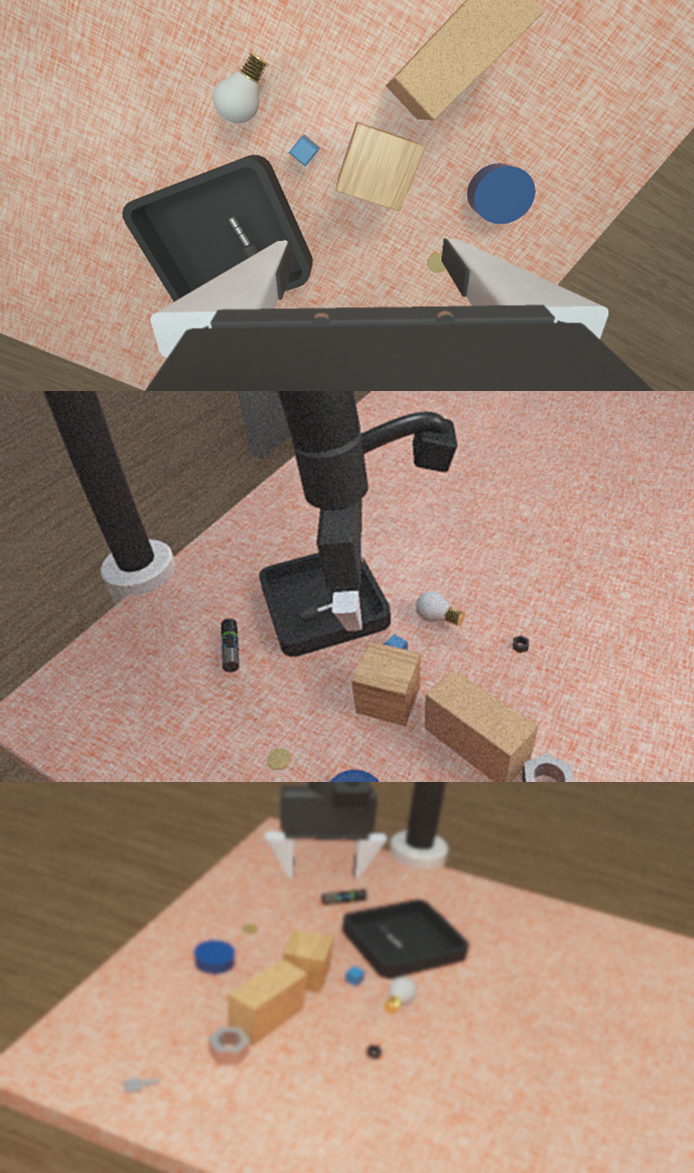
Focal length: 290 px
**Question:** camera to the spot at (583,27) distance pls
A rough figure will do.
**Answer:** 224 mm

**Question:** how far is it the coin at (436,263) to the tray at (204,229)
A rough figure will do.
**Answer:** 226 mm

**Question:** Which is farther from the spot the photo was taken from, the block at (378,167) or the spot at (653,112)?
**Answer:** the spot at (653,112)

